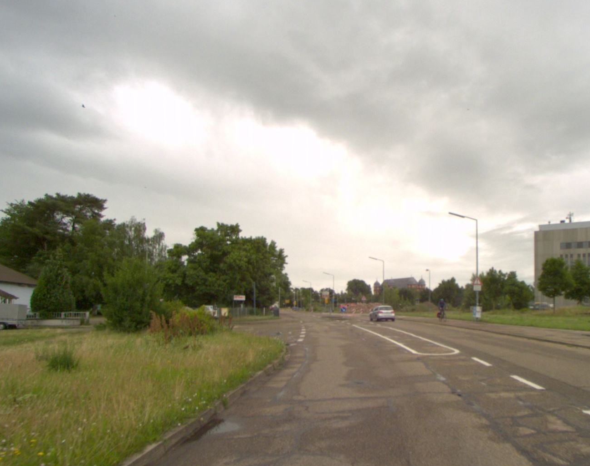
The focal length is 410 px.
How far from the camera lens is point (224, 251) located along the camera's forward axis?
41915 mm

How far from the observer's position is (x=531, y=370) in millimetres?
8995

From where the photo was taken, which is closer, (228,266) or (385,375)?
(385,375)

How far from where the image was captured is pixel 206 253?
43.3m

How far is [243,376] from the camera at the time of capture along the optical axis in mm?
8471

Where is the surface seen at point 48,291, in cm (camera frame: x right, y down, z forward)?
(-2032, 534, 3902)

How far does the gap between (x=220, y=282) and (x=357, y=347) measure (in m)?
26.7

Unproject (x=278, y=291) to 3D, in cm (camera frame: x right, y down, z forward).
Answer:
(-191, 822, 5864)

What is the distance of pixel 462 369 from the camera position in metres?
9.75

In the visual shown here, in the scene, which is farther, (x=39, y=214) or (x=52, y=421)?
(x=39, y=214)

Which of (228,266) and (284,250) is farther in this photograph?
(284,250)

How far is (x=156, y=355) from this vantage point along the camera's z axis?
1058 centimetres

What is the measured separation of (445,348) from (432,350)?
946mm

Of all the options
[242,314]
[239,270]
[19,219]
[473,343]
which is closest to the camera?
[473,343]

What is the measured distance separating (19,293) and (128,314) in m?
42.5

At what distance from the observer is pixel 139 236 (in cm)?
7937

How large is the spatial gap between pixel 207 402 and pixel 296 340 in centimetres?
1342

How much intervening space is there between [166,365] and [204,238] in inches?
1291

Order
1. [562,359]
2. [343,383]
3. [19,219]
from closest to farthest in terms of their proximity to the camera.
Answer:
[343,383]
[562,359]
[19,219]

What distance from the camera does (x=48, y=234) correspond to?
73.0 meters

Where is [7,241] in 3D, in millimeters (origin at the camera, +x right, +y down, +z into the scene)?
(-42651, 2183, 72557)

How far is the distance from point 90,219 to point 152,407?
233 feet

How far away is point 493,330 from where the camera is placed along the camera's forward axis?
23173 millimetres
